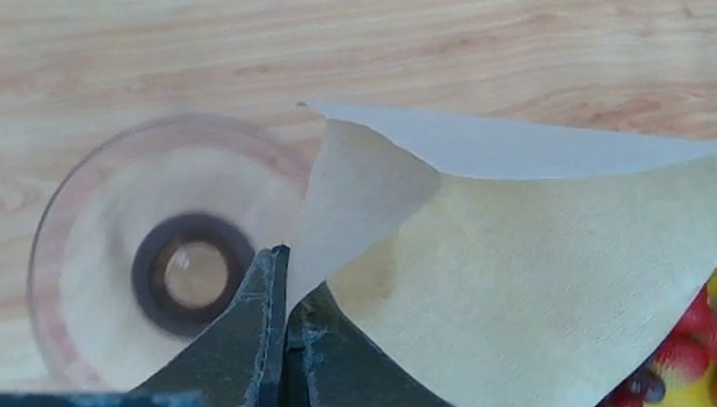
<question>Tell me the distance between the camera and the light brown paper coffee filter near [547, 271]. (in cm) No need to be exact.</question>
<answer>around 18 centimetres</answer>
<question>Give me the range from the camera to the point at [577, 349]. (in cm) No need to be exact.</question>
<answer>around 18 centimetres</answer>
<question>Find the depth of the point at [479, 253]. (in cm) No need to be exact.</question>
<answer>around 17 centimetres</answer>
